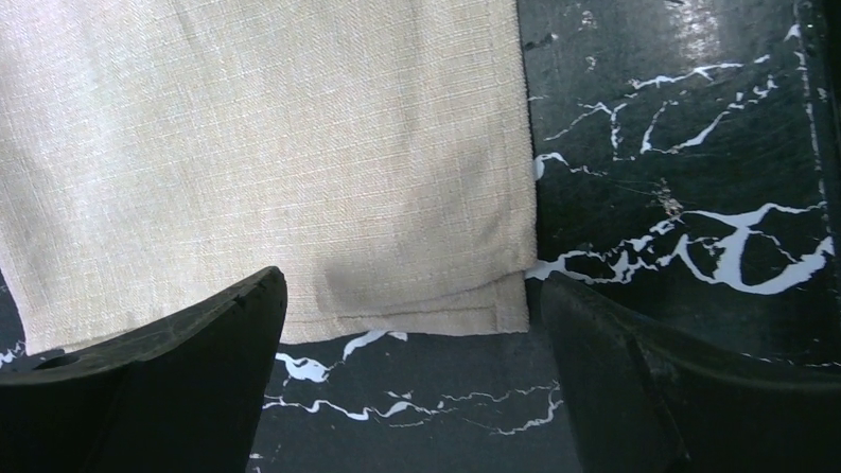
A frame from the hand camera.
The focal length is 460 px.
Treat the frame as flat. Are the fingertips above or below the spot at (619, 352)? Above
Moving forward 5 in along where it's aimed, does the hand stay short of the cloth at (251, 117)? No
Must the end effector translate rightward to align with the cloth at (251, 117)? No
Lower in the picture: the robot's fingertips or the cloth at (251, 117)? The robot's fingertips
